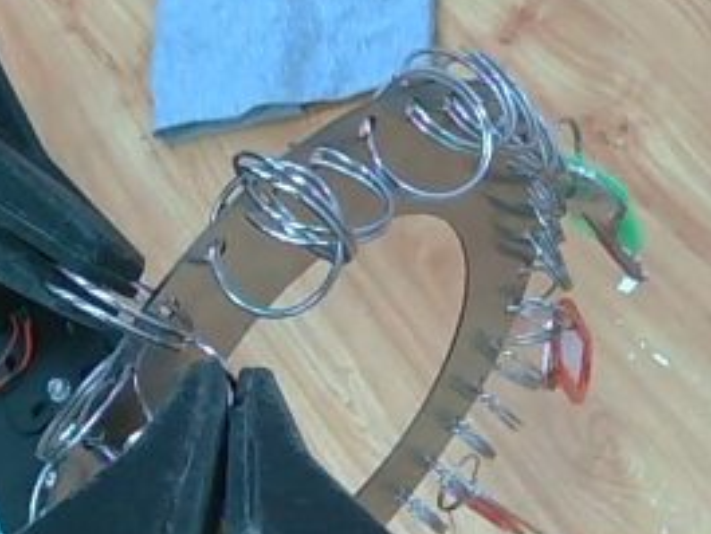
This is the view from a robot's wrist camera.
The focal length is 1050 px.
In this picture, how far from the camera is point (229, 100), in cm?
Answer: 61.5 centimetres
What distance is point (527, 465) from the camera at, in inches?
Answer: 19.7 inches
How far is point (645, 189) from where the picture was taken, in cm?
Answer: 53.6 centimetres
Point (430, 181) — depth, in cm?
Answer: 17.1 centimetres
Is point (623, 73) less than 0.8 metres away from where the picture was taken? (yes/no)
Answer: yes
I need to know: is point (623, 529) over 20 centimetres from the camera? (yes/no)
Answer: yes
